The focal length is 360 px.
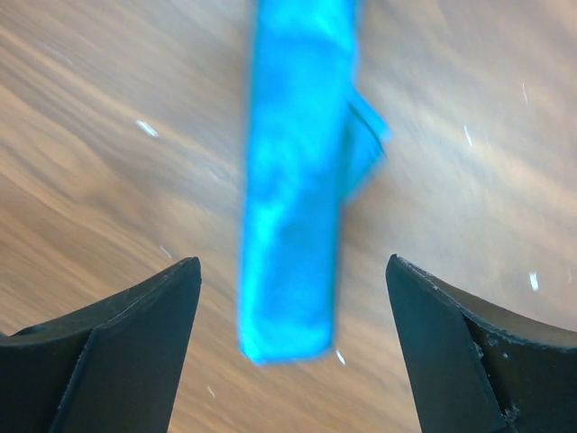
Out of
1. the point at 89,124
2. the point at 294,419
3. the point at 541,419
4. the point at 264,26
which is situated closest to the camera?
the point at 541,419

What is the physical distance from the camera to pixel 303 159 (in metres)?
0.208

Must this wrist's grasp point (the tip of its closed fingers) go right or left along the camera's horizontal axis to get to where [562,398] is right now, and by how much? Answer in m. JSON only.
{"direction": "right", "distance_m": 0.043}

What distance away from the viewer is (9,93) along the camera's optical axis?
9.98 inches

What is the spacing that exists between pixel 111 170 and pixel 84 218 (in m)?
0.046

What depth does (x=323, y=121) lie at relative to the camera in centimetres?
20.3

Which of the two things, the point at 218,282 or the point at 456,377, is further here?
the point at 218,282

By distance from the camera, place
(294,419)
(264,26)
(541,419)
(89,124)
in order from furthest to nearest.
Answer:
(294,419), (89,124), (264,26), (541,419)

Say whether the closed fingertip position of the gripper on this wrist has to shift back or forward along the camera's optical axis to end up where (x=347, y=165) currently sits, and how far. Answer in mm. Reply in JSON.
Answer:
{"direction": "forward", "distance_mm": 74}

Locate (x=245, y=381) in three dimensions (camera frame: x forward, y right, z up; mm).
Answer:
(280, -40, -126)

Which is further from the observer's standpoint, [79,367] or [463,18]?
[463,18]

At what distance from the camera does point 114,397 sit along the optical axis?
0.080m

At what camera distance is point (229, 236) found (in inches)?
9.99

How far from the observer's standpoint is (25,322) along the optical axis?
29.9 cm

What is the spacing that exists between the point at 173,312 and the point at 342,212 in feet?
0.468

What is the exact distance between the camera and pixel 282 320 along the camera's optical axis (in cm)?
22.9

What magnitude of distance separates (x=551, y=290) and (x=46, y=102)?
37.1 centimetres

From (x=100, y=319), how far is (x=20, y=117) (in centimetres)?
25.5

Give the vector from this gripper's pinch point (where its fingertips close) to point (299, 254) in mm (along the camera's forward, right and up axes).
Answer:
(73, 4, -3)

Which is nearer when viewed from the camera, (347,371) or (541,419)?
(541,419)

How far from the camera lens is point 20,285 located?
29.1cm

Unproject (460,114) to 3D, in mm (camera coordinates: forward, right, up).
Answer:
(214, 100, 66)

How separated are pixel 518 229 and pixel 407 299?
0.145 m

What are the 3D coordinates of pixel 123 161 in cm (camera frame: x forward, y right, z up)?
(25.3, -12.4, 4.3)

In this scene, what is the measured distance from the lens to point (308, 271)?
0.226m

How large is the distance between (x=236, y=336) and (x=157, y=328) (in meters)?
0.177

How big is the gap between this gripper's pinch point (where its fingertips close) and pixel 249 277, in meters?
0.085
